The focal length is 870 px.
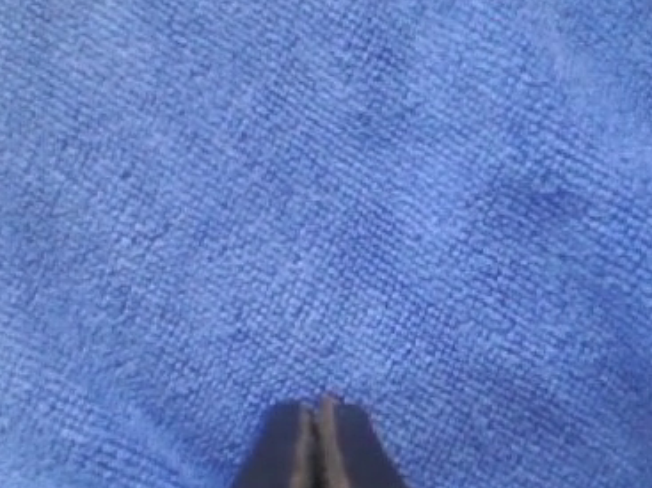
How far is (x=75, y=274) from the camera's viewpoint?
119 millimetres

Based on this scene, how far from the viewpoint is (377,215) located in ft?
0.395

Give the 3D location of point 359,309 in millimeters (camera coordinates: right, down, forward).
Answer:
(5, 9, 120)

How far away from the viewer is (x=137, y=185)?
12.0 centimetres

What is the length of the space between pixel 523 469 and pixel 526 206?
36mm

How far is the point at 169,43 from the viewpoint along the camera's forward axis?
0.120 metres

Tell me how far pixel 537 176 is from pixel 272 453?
0.052 metres

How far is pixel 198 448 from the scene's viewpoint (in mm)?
119

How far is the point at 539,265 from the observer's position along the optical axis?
0.121m

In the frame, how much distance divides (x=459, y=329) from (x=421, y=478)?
0.069ft

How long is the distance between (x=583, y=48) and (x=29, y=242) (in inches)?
3.16

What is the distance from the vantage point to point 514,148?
0.393 ft

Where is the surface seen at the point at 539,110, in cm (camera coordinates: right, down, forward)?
(2.9, -1.8, 12.0)

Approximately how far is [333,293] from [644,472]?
49 millimetres

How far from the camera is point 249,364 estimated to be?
11.9 centimetres

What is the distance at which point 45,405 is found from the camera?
11.7 cm

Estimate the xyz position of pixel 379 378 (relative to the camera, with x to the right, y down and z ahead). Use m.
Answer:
(0.007, 0.018, 0.119)
